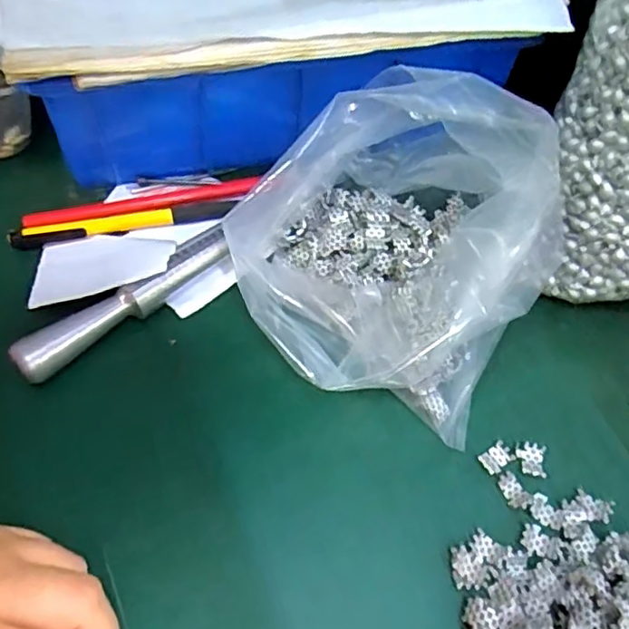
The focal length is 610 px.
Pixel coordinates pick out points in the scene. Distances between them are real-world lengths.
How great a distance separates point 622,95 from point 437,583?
0.770ft

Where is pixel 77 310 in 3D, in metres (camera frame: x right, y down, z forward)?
(-0.118, -0.002, 0.301)

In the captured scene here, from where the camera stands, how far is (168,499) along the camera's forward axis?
281 mm

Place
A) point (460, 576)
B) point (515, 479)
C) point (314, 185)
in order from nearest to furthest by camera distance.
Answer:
point (460, 576) < point (515, 479) < point (314, 185)

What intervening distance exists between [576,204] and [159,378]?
0.23 meters

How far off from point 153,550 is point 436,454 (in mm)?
137

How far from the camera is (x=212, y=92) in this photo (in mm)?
370

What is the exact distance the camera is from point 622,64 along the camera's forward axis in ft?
0.91

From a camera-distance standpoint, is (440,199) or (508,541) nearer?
(508,541)

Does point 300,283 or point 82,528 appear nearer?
point 82,528

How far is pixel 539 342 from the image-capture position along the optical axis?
12.59 inches

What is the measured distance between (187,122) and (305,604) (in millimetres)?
287

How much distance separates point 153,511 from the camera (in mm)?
277

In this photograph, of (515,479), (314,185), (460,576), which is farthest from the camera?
(314,185)

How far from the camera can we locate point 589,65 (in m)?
0.30

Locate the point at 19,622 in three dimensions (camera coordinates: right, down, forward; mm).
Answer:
(-100, 105, 206)

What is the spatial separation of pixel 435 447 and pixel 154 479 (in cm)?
13.5

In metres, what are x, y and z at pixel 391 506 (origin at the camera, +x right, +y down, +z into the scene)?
(0.035, 0.088, 0.278)

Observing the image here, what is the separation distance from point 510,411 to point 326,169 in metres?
0.15

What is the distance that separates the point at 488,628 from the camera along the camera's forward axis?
24.9 centimetres

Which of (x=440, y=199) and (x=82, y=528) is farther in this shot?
(x=440, y=199)

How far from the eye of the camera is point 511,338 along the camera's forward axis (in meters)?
0.32

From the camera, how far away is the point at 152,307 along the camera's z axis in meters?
0.32
